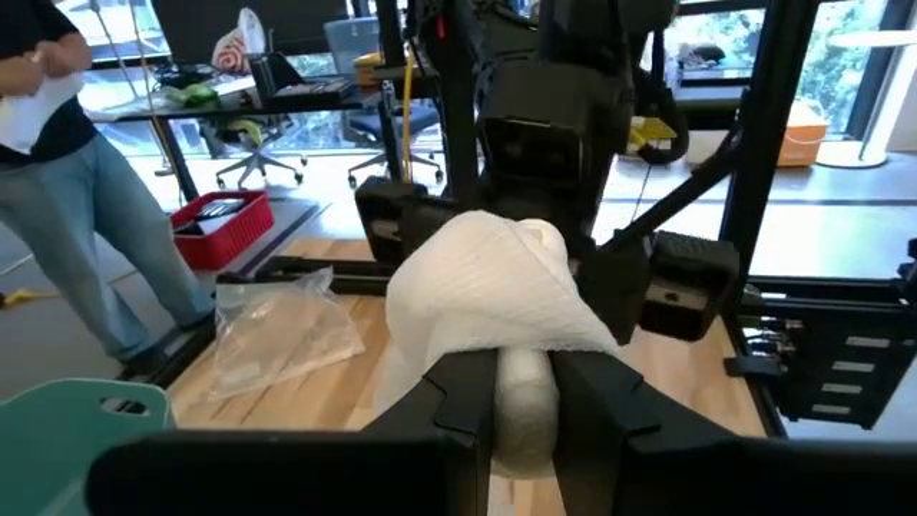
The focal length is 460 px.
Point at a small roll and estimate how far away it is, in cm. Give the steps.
Position in the image: (526, 389)
Endpoints: (524, 478), (528, 349)
Size in the image = √((528 - 524)² + (478 - 349)²) = 129 px
Real size ≈ 2.4 cm
Distance from the camera = focal length · real size / size in the image = 460 · 2.4 / 129 = 8.6 cm
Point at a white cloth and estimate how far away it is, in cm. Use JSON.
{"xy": [482, 288], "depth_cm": 9.9}
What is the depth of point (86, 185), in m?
1.311
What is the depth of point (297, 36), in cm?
311.7
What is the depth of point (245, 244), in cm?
251.6
